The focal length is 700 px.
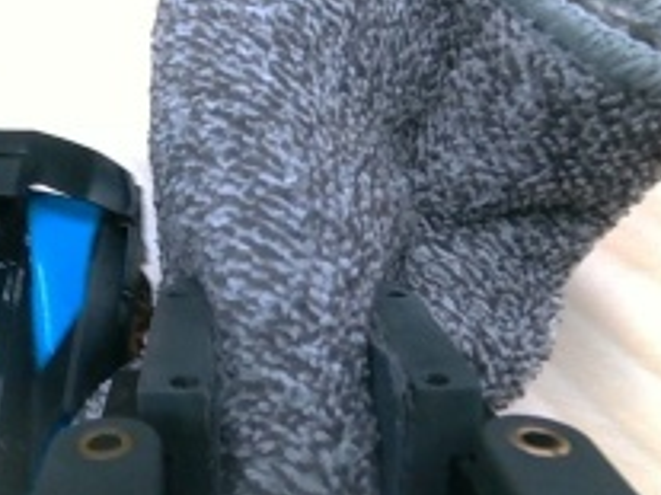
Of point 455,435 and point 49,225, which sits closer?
point 455,435

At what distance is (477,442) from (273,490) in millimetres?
20

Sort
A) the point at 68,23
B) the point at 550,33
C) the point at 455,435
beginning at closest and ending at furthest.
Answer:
the point at 455,435, the point at 550,33, the point at 68,23

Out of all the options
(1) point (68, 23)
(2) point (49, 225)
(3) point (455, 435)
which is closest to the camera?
(3) point (455, 435)

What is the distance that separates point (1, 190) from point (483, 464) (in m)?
0.10

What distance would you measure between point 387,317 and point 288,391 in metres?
0.01

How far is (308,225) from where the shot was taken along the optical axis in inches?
3.25

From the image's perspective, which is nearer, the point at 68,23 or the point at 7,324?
the point at 7,324

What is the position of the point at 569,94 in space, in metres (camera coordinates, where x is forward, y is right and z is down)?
(0.096, 0.030, -0.019)

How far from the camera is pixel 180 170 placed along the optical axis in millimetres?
87

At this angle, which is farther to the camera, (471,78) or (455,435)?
(471,78)

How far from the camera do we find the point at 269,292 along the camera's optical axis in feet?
0.26

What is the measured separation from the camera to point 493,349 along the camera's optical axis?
4.10 inches

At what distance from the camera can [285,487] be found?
68 millimetres

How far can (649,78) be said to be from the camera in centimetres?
9.4

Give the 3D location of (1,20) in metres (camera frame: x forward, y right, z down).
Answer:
(0.186, -0.092, -0.064)

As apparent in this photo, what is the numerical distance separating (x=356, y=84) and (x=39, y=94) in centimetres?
11.2

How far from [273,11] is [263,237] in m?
0.03

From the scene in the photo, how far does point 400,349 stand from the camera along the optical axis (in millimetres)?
75

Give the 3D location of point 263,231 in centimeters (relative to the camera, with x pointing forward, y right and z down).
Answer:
(8.2, -0.8, -0.2)

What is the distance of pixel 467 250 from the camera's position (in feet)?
0.35

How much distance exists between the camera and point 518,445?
0.07m
